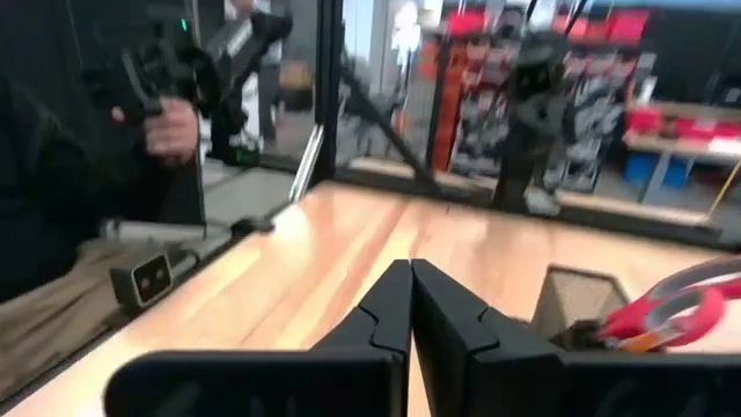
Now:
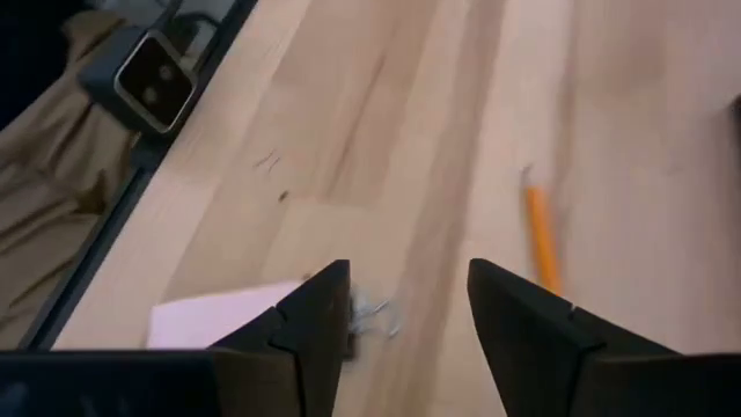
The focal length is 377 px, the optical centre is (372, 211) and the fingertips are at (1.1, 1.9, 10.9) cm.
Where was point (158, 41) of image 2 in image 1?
[165, 257]
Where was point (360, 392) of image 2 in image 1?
out of view
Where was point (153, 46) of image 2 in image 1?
[159, 260]
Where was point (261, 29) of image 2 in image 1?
[223, 265]
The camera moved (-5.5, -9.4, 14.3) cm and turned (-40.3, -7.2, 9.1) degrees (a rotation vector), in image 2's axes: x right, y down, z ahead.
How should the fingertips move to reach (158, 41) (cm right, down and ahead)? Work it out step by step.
In image 1: (165, 257)
Lens distortion: small, but the parallax is too slight for a reliable depth
Depth by eye ≈ 20.7 cm
Right of the camera ≈ -11.9 cm
Down from the camera ≈ -9.5 cm
Offset = (right, down, depth) − fingertips = (-11.9, -9.5, 20.7) − (1.1, 1.9, 10.9) = (-13.0, -11.4, 9.8) cm
Would the fingertips close on that exact spot? no
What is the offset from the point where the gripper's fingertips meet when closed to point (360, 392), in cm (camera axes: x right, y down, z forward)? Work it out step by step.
In image 1: out of view, so can't triangulate
Depth by eye ≈ 15.8 cm
Right of the camera = (x − centre x) × depth / focal length = (360 − 372) × 15.8 / 377 = -0.5 cm
Down from the camera = (y − centre y) × depth / focal length = (392 − 211) × 15.8 / 377 = 7.6 cm
Offset = (right, down, depth) − fingertips = (-0.5, 7.6, 15.8) − (1.1, 1.9, 10.9) = (-1.6, 5.7, 4.9) cm
Would the fingertips close on that exact spot? no
